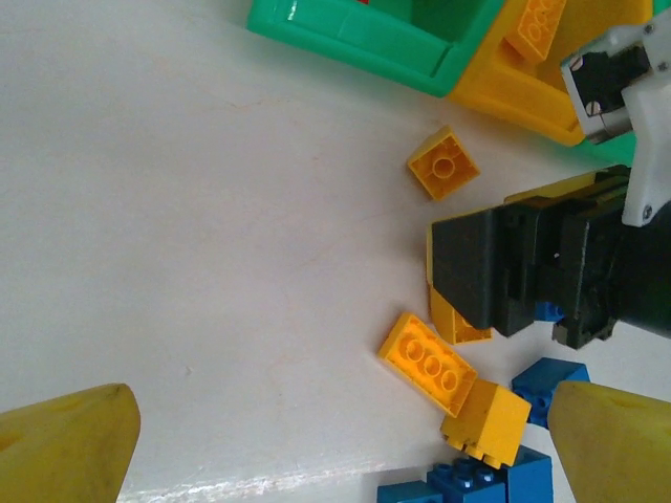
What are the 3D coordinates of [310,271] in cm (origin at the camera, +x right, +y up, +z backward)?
(-1.4, -1.2, -22.7)

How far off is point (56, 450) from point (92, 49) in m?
0.185

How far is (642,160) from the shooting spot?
147 millimetres

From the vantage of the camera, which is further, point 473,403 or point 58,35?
point 473,403

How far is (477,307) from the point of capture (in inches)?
7.55

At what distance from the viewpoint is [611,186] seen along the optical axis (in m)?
0.187

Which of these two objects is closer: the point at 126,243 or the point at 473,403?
the point at 126,243

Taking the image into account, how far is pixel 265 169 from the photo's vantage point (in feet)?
0.723

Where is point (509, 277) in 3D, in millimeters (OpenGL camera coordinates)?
(76, -12, -180)

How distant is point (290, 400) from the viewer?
0.706ft

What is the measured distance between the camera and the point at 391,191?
25.5cm

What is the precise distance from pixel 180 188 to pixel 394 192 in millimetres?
125

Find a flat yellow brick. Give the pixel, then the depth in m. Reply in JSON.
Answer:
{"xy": [426, 358], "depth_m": 0.242}

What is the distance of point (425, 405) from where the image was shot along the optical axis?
253 mm

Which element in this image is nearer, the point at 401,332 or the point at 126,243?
the point at 126,243

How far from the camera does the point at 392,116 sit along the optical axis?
26.1cm

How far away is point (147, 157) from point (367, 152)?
0.403 ft

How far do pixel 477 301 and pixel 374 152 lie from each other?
0.112 metres
